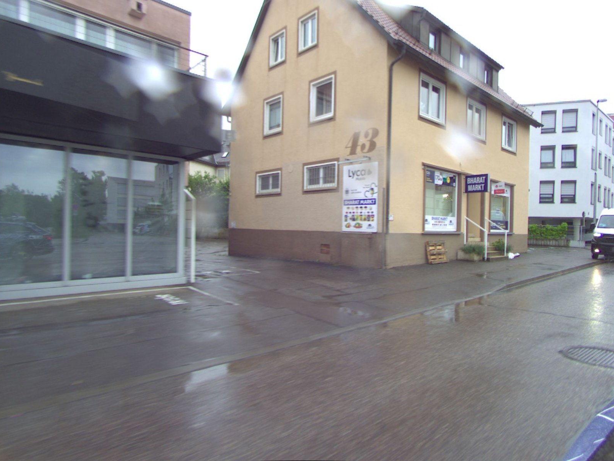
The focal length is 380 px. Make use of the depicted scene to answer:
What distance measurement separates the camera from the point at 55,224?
7.33 m

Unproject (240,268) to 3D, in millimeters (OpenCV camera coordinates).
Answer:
(-2048, 1128, 11818)

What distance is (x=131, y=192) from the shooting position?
8.22m

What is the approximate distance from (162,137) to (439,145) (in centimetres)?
1054

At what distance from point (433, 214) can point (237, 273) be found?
7.95 meters

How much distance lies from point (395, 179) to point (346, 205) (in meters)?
1.88

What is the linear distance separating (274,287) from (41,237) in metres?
4.77

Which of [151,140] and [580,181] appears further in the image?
[580,181]

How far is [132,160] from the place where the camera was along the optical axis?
820 cm

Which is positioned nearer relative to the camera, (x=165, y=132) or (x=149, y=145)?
(x=165, y=132)

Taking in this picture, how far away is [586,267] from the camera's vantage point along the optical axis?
1505 centimetres

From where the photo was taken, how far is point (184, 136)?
7584 millimetres

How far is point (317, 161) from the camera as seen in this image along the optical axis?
47.0ft

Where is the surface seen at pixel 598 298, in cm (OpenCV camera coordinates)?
(633, 142, 835)

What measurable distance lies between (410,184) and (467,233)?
4479mm

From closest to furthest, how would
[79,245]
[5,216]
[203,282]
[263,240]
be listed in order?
[5,216] → [79,245] → [203,282] → [263,240]

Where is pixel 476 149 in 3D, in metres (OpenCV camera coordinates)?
(7.19, -3.31, 16.24)

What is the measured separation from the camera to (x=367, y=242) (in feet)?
40.8

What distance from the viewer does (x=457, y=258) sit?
1523cm

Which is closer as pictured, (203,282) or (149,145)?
(149,145)

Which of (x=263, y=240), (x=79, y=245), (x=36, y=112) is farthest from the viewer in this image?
(x=263, y=240)

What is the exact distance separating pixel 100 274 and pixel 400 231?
8.89 metres

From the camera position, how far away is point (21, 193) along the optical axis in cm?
695
